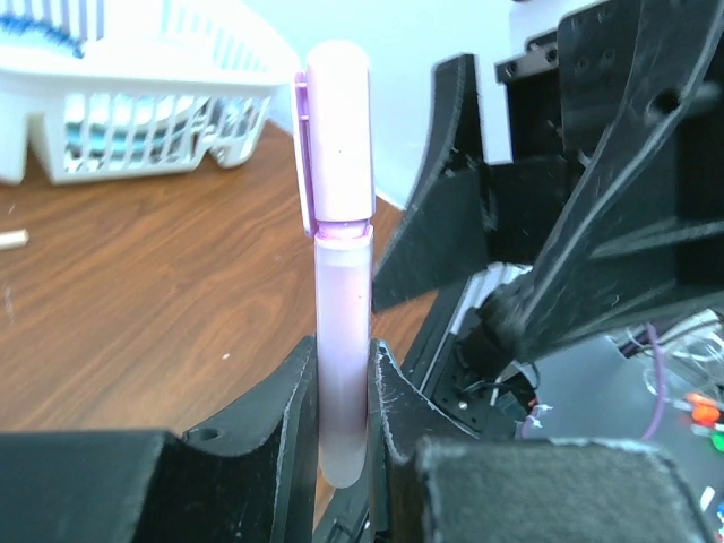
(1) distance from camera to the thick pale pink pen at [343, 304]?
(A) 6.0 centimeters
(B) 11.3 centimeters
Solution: B
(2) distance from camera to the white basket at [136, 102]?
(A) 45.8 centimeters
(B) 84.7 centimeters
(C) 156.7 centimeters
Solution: A
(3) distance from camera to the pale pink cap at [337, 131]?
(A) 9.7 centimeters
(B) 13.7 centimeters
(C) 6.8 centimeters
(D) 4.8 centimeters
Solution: A
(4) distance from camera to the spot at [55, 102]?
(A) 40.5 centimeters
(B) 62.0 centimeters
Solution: A
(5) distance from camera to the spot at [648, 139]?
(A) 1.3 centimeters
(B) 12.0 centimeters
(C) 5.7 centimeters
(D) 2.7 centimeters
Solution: B
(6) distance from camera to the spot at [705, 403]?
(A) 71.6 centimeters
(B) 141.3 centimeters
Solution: A
